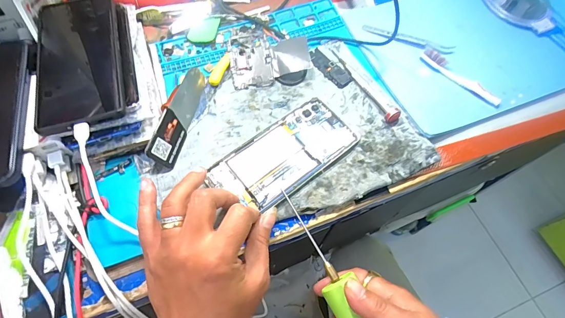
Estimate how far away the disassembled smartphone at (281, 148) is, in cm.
34.1
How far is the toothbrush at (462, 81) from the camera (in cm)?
38.8
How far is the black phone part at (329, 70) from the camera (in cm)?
39.9
